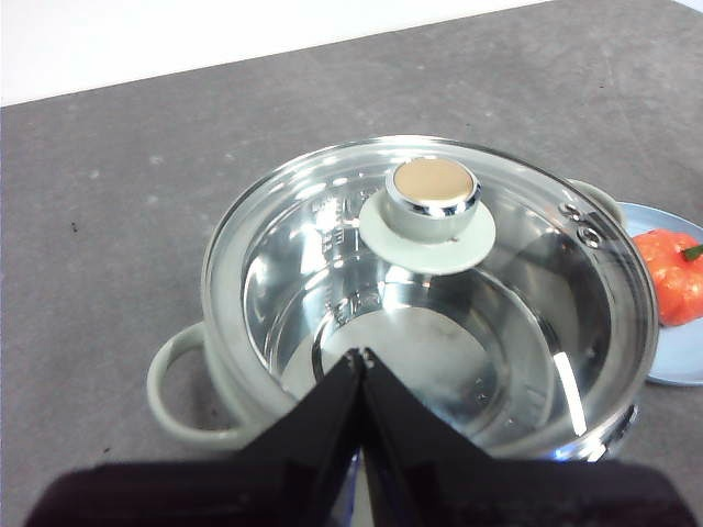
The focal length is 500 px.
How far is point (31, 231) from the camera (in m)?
0.491
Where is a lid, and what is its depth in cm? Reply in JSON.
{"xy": [525, 346], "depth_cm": 35.3}
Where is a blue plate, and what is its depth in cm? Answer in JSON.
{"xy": [677, 365], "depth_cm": 39.1}
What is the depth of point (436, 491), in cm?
5.4
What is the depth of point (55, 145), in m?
0.590
